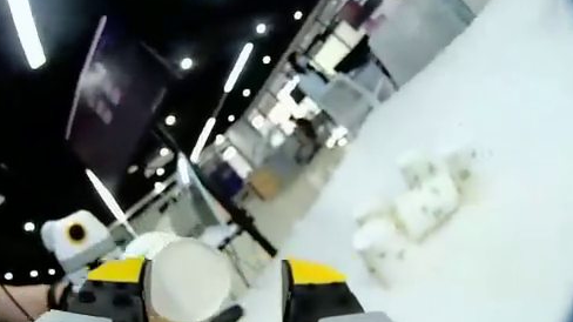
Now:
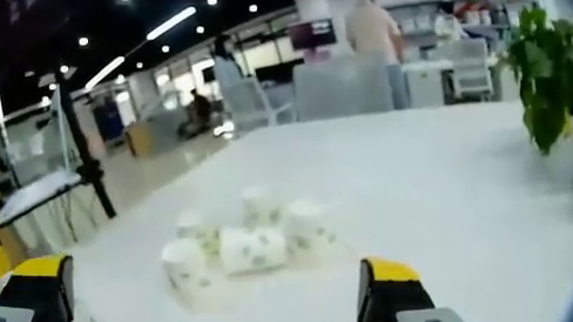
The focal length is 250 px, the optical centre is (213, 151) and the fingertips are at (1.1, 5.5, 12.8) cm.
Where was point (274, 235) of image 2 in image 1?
[441, 182]
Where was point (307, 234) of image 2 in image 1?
[465, 163]
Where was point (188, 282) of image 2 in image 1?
[386, 260]
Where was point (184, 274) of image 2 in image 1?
[381, 254]
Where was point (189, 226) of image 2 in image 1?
[365, 213]
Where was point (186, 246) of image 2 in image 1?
[372, 228]
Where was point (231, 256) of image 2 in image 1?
[415, 219]
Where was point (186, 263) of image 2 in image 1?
[378, 244]
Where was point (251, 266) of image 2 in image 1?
[434, 219]
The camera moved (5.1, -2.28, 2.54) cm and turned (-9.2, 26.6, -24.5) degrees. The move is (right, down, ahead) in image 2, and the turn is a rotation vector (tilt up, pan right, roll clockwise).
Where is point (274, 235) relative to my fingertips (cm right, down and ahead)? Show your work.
In image 1: (441, 182)
Lens distortion: too large to triangulate
Depth: about 30.3 cm
Right of the camera: about 7.8 cm
Down from the camera: about 10.9 cm
Offset = (right, down, depth) - fingertips = (7.8, 10.9, 30.3) - (1.1, 5.5, 12.8) = (6.7, 5.4, 17.5) cm
Between the fingers? no
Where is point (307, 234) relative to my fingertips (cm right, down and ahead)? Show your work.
In image 1: (465, 163)
Lens distortion: too large to triangulate
Depth: about 27.2 cm
Right of the camera: about 11.1 cm
Down from the camera: about 9.9 cm
Offset = (right, down, depth) - fingertips = (11.1, 9.9, 27.2) - (1.1, 5.5, 12.8) = (10.0, 4.4, 14.4) cm
Between the fingers? no
